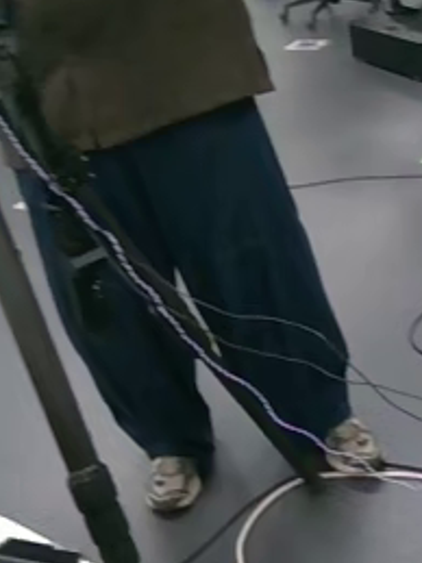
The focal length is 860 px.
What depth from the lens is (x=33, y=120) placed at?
2.989ft

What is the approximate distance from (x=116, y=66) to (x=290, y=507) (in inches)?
33.83

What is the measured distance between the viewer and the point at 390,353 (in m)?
1.957

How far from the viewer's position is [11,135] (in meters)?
0.905

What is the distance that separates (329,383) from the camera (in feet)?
5.333

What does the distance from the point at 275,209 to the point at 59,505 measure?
0.867m

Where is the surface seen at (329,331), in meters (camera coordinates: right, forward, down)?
(0.223, 1.590, 0.095)

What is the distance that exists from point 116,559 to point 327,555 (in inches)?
22.25

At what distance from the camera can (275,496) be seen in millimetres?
1657

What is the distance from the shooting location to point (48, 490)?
6.377 feet

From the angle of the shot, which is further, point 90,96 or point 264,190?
point 264,190

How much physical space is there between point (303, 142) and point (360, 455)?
1821mm

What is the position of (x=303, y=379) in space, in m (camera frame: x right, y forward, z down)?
(0.174, 1.593, 0.185)

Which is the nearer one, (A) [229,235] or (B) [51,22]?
(B) [51,22]

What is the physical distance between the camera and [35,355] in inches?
38.68

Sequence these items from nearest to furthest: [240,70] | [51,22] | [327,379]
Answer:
[51,22] < [240,70] < [327,379]

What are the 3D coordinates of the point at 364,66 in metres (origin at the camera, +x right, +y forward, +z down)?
(0.699, 3.903, -0.974)

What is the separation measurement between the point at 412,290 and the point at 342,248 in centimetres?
32.9

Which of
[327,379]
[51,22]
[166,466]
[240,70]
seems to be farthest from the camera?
[166,466]

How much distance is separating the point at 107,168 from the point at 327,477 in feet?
2.363

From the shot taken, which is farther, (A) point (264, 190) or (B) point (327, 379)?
(B) point (327, 379)

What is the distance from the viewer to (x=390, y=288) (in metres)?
2.209

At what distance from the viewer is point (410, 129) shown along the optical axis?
123.23 inches
